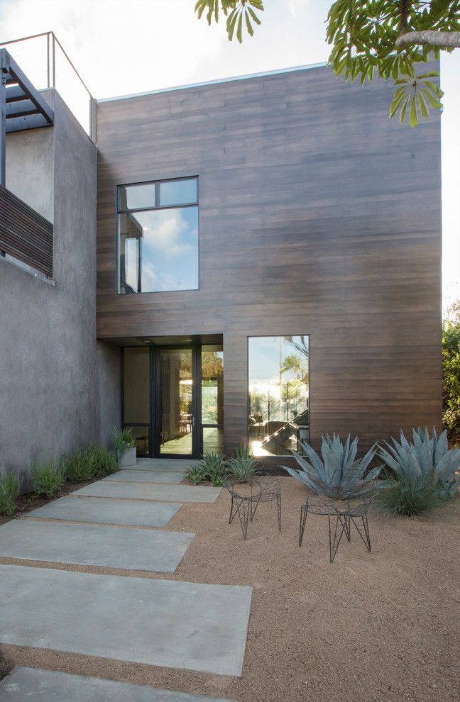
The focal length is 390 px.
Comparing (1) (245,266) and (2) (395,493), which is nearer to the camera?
(2) (395,493)

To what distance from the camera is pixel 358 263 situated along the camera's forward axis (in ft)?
21.7

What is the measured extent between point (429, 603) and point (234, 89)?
790cm

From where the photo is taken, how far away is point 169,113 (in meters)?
7.29

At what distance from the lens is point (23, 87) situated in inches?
215

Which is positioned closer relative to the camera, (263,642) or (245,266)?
(263,642)

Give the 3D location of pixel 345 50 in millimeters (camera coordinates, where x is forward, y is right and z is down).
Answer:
(2836, 833, -2171)

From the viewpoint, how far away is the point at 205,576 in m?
3.13

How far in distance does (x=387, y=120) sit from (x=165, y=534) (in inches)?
279

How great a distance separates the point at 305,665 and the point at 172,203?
7095 millimetres

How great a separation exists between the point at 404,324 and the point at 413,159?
273cm

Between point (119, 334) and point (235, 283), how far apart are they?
7.89ft

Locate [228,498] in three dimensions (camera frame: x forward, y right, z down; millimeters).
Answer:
(5379, -24, 2017)

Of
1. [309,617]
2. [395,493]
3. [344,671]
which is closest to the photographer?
[344,671]

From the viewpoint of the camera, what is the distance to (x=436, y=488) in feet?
16.0

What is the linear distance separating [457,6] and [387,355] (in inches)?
189

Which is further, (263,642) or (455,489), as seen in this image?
(455,489)

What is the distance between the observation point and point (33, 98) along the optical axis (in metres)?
5.68

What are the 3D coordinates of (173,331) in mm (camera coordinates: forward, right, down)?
(7176, -1031, -357)

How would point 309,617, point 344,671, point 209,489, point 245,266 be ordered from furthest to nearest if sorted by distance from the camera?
1. point 245,266
2. point 209,489
3. point 309,617
4. point 344,671

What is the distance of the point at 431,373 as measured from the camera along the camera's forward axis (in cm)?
637

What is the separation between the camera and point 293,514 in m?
4.63

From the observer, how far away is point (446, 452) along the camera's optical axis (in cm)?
518
